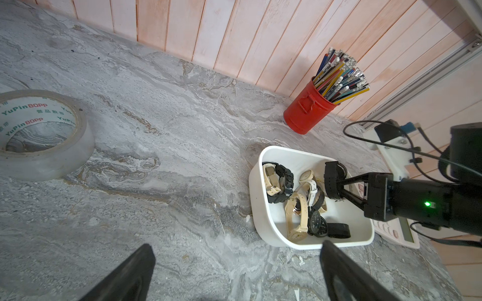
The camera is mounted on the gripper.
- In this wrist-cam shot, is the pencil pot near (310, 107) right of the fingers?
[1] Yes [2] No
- 1
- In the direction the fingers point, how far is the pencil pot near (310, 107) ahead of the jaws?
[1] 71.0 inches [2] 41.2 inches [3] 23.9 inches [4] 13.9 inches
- 4
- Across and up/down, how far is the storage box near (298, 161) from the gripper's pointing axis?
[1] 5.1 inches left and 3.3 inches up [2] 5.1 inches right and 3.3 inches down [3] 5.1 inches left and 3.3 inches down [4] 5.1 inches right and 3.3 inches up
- 2
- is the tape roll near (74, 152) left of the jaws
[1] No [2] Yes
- 2
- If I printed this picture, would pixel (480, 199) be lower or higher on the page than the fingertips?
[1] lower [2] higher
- 2
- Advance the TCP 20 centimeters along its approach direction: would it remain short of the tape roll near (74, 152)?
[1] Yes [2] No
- 2
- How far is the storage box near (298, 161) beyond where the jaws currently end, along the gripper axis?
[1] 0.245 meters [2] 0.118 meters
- 1
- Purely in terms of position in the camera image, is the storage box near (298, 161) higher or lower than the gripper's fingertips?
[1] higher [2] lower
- 1
